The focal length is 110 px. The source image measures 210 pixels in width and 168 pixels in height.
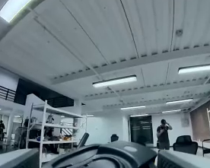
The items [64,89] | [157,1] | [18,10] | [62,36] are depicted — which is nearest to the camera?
[18,10]

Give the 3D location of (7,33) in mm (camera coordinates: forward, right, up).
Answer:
(1409, -1504, 835)

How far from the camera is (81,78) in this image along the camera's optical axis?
2.810 metres

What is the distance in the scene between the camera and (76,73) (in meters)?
2.914

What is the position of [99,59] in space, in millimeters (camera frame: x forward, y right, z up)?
(2483, -120, 529)

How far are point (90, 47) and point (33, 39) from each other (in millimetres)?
1047

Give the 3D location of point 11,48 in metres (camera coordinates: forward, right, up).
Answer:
(1.936, -1.890, 0.772)

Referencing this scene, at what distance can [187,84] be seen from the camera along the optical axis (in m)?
3.341

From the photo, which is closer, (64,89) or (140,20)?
(140,20)

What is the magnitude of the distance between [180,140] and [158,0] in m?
2.215

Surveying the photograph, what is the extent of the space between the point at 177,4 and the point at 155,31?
1.830 feet

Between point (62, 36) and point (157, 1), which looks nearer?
point (157, 1)

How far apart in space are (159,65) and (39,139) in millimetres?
3249

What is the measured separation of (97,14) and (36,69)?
7.033 feet

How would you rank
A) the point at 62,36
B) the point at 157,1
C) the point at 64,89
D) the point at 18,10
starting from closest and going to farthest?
the point at 18,10 → the point at 157,1 → the point at 62,36 → the point at 64,89

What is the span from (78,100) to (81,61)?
2.142 metres

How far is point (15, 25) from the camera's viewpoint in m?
1.308

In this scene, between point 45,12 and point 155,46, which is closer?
point 45,12

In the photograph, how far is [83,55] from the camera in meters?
2.326

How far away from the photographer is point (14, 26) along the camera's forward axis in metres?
1.326

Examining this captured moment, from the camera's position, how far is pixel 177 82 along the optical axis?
347.6 centimetres

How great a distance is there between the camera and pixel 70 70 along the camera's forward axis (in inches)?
111.39

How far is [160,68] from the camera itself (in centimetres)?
278.7
